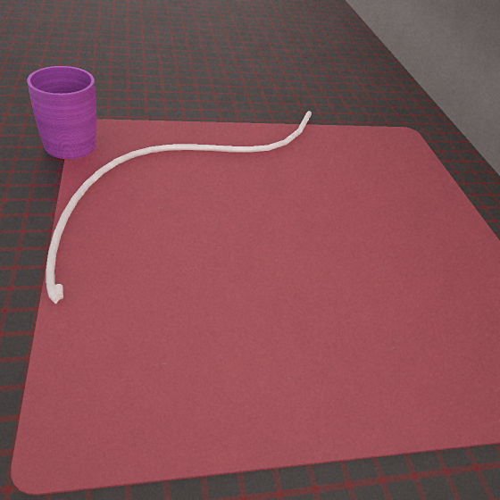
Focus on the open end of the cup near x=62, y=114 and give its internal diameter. 57 mm
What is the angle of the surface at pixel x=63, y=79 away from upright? 1°
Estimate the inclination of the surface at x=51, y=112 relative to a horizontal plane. 89°
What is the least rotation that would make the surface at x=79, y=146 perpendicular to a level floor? 7°
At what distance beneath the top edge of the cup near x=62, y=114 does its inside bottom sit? 73 mm
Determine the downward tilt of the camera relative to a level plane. 43°
